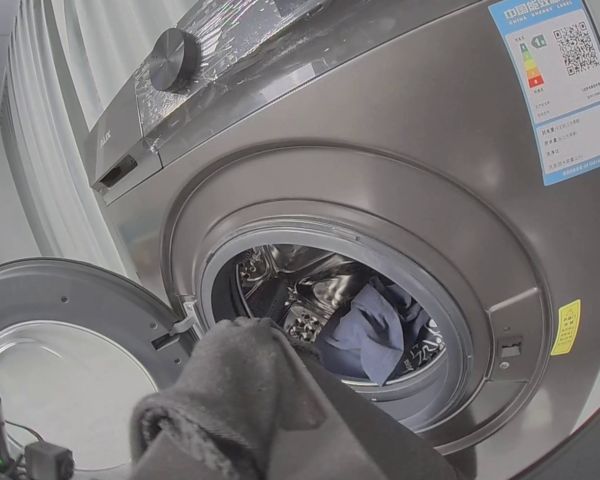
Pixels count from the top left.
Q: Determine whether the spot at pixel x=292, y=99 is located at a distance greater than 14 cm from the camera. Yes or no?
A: yes
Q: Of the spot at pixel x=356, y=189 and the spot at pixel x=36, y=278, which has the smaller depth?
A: the spot at pixel x=356, y=189
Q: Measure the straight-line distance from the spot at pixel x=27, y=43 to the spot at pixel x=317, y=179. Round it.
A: approximately 232 cm
